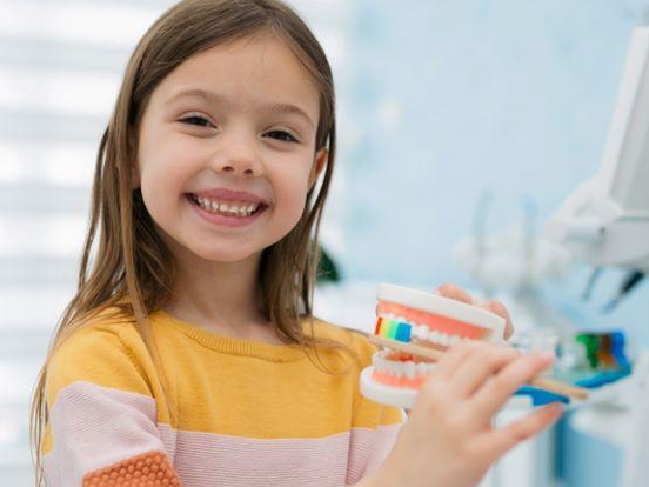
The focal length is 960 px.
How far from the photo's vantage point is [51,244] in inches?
141

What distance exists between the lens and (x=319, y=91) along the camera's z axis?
35.0 inches

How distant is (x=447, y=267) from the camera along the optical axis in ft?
10.7

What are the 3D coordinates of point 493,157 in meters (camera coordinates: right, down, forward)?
(0.53, -0.27, 3.00)

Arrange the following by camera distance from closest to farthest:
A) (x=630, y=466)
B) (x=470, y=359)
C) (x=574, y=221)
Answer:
(x=470, y=359), (x=574, y=221), (x=630, y=466)

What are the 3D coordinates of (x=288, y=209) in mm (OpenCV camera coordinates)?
(-32, -30, 858)

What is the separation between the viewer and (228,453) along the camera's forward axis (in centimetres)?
81

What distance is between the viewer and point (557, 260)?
220 cm

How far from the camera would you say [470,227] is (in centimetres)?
312

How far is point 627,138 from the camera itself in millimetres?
1093

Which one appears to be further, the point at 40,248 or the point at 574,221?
the point at 40,248

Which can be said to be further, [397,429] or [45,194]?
[45,194]

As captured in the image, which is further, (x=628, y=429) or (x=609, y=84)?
(x=609, y=84)

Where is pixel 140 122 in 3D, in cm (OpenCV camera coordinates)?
(-17, -11, 89)

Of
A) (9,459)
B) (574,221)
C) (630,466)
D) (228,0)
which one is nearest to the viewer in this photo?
(228,0)

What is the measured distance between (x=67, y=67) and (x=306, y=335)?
2.92m

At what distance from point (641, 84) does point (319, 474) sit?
22.9 inches

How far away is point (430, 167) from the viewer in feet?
11.2

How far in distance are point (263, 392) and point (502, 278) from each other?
1.52 meters

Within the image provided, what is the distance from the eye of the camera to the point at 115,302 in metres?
0.88

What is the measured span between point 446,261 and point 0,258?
1.59 m

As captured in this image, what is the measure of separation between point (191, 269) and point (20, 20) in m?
2.95

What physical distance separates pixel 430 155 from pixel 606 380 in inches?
98.1
